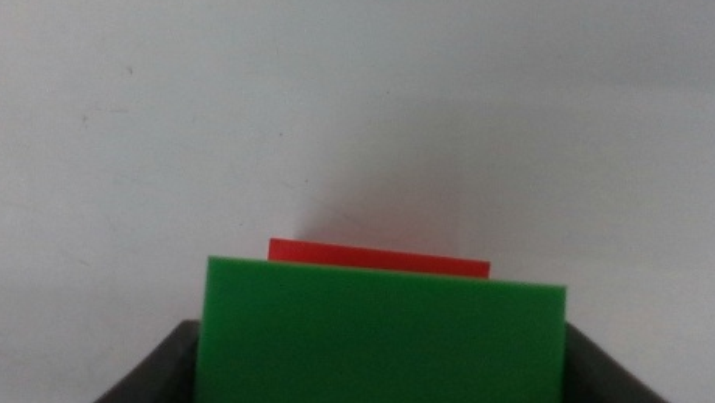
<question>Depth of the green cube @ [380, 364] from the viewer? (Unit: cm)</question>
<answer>9.7 centimeters.</answer>
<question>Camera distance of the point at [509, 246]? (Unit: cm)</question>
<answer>20.3 centimeters.</answer>
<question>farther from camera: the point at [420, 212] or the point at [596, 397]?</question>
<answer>The point at [420, 212].</answer>
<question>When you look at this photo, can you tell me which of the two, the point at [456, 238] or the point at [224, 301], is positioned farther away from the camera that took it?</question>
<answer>The point at [456, 238].</answer>
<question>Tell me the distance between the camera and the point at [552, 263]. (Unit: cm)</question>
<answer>20.3 centimeters.</answer>
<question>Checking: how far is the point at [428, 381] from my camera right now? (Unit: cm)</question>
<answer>9.7 centimeters.</answer>
